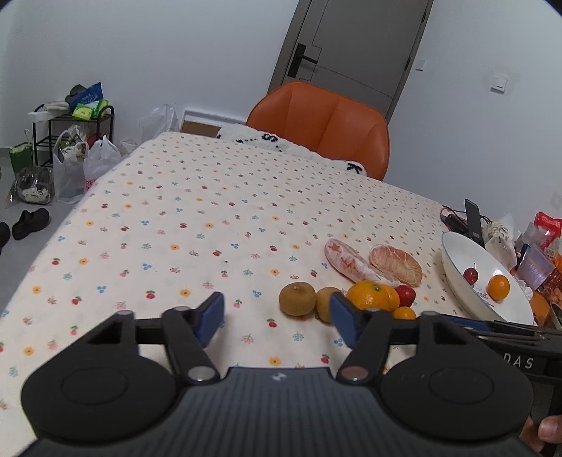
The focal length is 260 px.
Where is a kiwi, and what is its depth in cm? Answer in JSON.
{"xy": [297, 297], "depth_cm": 18.0}
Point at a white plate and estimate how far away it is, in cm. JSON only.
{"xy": [461, 252], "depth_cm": 34.8}
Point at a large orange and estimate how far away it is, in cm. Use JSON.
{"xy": [365, 294], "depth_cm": 18.9}
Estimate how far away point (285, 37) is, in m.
1.268
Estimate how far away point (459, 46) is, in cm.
93.5
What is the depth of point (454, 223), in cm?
49.6
